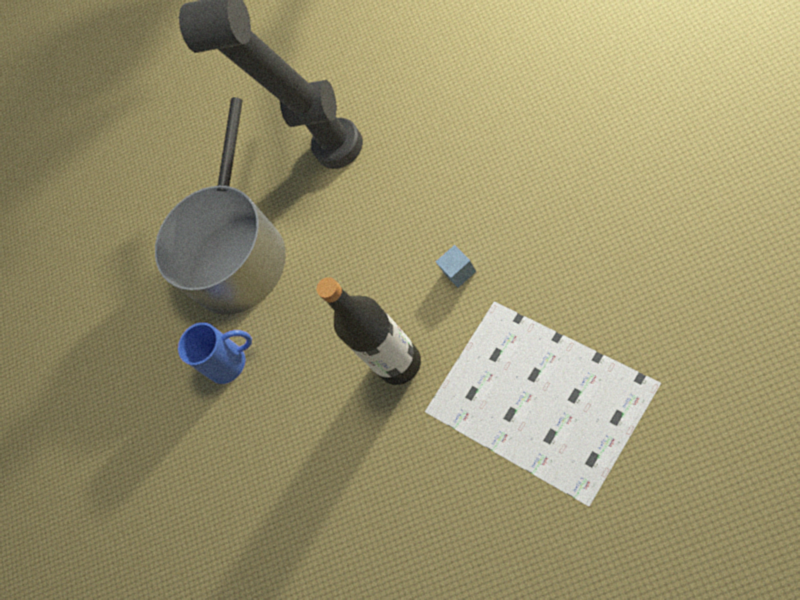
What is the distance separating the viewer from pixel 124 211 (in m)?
1.95

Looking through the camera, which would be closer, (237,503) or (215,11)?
(215,11)

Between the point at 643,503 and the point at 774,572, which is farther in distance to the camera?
the point at 643,503

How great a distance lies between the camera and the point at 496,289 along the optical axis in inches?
63.33

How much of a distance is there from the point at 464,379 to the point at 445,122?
49.2 centimetres

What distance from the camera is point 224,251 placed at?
1.82m

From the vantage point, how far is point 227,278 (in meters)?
1.65

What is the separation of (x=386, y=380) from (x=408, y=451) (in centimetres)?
12.0

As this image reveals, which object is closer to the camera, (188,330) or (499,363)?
(499,363)

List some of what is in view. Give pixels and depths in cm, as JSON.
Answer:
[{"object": "pot", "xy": [221, 241], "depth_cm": 183.2}, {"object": "mug", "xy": [222, 357], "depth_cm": 164.7}]

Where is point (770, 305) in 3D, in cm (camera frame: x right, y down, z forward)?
(54.1, 0.8, 145.0)

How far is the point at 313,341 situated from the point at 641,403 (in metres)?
0.56

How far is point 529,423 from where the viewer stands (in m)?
1.50

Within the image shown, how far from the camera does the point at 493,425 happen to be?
1517 millimetres

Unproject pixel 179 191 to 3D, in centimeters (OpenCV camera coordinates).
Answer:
(-42.7, -21.0, 192.1)

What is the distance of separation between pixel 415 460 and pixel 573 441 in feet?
0.81

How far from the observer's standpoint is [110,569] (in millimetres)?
1636

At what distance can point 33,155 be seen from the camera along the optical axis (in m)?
2.10
